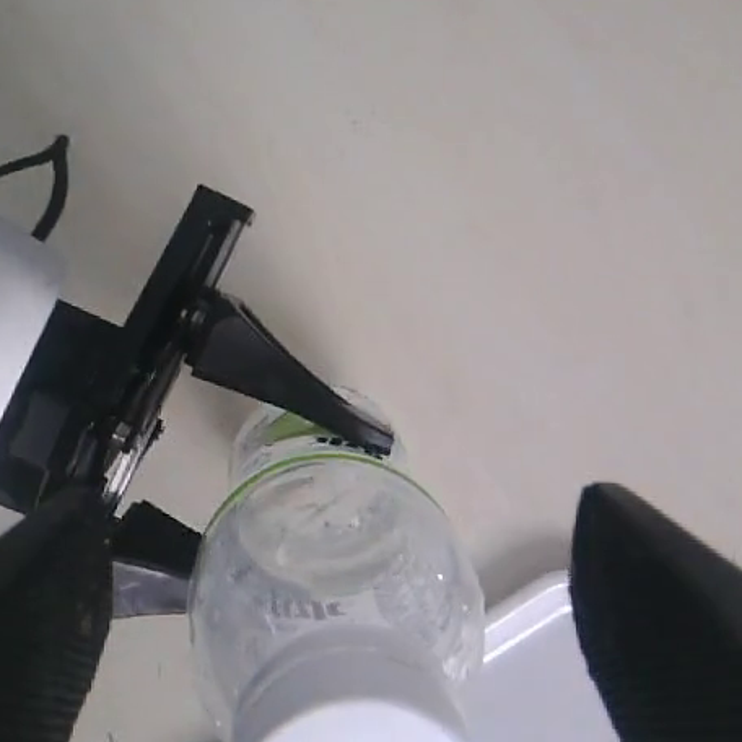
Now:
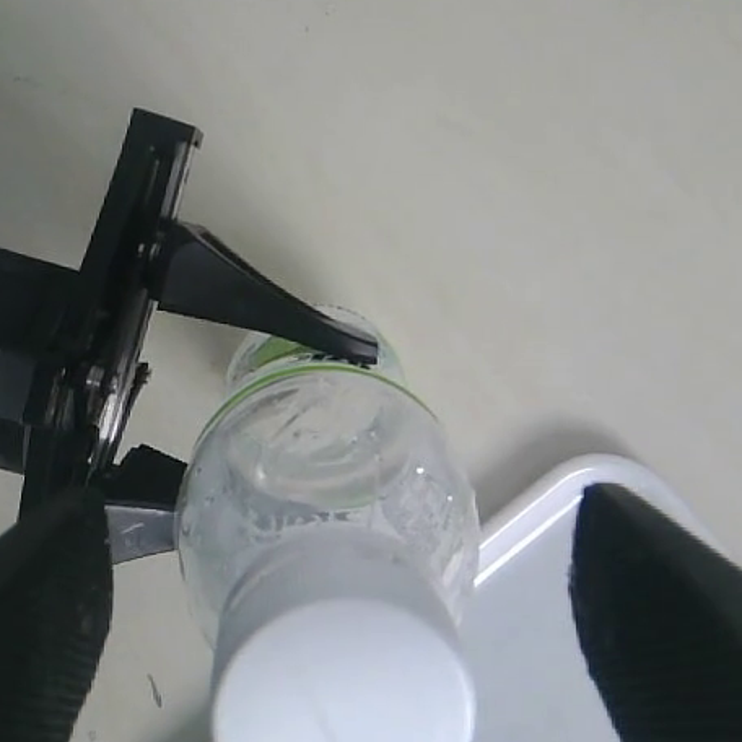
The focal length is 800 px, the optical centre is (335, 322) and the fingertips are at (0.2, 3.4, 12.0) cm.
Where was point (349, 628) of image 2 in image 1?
[363, 731]
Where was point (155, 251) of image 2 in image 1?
[198, 319]
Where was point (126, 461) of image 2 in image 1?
[127, 515]
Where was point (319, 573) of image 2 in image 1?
[341, 674]
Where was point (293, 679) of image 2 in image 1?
out of view
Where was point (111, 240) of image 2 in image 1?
[157, 302]
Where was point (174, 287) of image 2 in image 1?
[211, 356]
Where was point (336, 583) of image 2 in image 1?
[356, 685]
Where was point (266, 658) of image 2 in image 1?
out of view
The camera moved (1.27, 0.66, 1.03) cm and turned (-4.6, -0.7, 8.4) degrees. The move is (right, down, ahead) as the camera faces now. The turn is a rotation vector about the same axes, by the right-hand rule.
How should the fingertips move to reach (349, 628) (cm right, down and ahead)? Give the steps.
In image 1: (363, 731)
Lens distortion: small
Corrected for the turn = (363, 731) rotated by (4.6, 0.7, -8.4) degrees = (424, 645)
Parallax in x = 424 − 349 = 75 px
Pixels from centre = 424 − 335 = 89 px
Depth = (focal length × move right − pixels from centre × move ahead) ÷ parallax = (800 × 1.27 − 89 × 1.03) ÷ 75 = (1016 − 91.67) ÷ 75 = 924.33 ÷ 75 = 12.3 cm
Right of the camera = (x − centre x) × depth ÷ focal length = (349 − 335) × 12.3 ÷ 800 = 0.2 cm
Down from the camera = (y − centre y) × depth ÷ focal length = (628 − 322) × 12.3 ÷ 800 = 4.7 cm
From the fingertips = (right, down, depth) − fingertips = (0.2, 4.7, 12.3) − (0.2, 3.4, 12.0) = (0.0, 1.3, 0.3) cm
Would the fingertips close on that exact spot? maybe
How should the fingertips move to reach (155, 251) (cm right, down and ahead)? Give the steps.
In image 1: (198, 319)
Lens distortion: small
Corrected for the turn = (198, 319) rotated by (4.6, 0.7, -8.4) degrees = (204, 274)
Parallax in x = 204 − 155 = 49 px
Pixels from centre = 204 − 335 = -131 px
Depth = (focal length × move right − pixels from centre × move ahead) ÷ parallax = (800 × 1.27 − (-131) × 1.03) ÷ 49 = (1016 − (-134.93)) ÷ 49 = 1150.93 ÷ 49 = 23.5 cm
Right of the camera = (x − centre x) × depth ÷ focal length = (155 − 335) × 23.5 ÷ 800 = -5.3 cm
Down from the camera = (y − centre y) × depth ÷ focal length = (251 − 322) × 23.5 ÷ 800 = -2.1 cm
From the fingertips = (right, down, depth) − fingertips = (-5.3, -2.1, 23.5) − (0.2, 3.4, 12.0) = (-5.5, -5.5, 11.5) cm
Would the fingertips close on that exact spot? no
